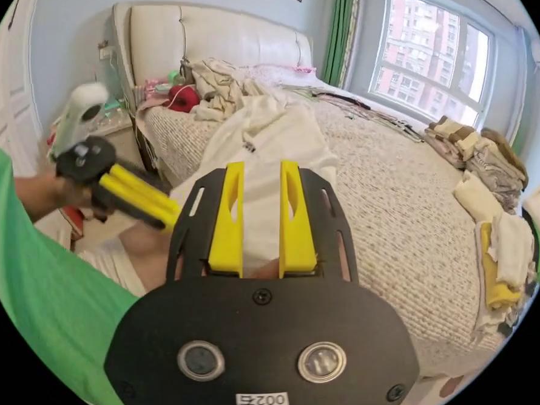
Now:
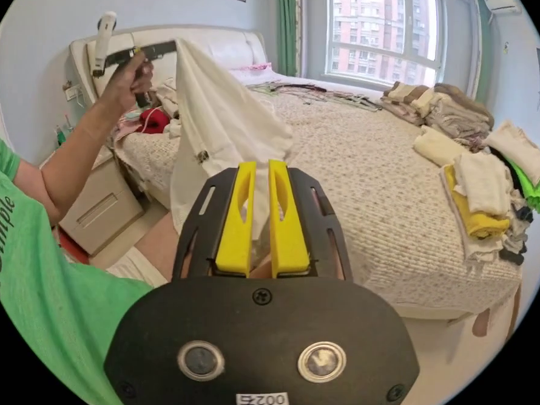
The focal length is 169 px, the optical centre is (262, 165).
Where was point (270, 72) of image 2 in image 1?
[314, 77]
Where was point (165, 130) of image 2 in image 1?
[192, 110]
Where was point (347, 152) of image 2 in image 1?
[390, 183]
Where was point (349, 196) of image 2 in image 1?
[388, 240]
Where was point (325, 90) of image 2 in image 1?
[369, 108]
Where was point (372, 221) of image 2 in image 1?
[407, 277]
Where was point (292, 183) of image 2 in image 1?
moved
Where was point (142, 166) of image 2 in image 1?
[159, 143]
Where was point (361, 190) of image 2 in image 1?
[402, 235]
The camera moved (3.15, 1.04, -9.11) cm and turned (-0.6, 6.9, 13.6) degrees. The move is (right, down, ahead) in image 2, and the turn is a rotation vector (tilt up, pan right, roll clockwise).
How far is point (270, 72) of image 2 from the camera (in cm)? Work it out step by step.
In image 1: (314, 77)
Lens distortion: too large to triangulate
Estimated depth ≈ 206.5 cm
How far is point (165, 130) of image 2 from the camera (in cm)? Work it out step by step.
In image 1: (192, 110)
Lens distortion: too large to triangulate
Estimated depth ≈ 71.5 cm
